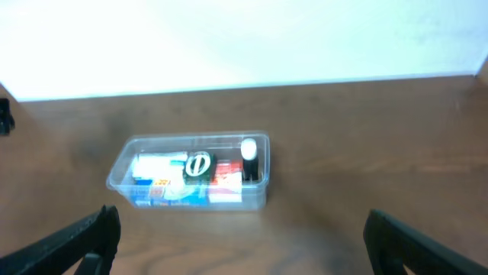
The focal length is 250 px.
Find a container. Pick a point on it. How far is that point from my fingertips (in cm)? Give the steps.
Where the fingertips would meet: at (241, 227), depth ≈ 9.5 cm
Container: at (206, 195), depth ≈ 47.0 cm
Forward = object depth - fingertip depth = 47.0 - 9.5 = 37.5 cm
Right of the fingertips ≈ -6.7 cm
Down from the fingertips ≈ 7.6 cm
Total distance = √(forward² + right² + down²) = √(37.5² + (-6.7)² + 7.6²) = 38.8 cm
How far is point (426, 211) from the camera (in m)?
0.45
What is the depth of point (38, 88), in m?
0.90
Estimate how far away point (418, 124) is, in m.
0.60
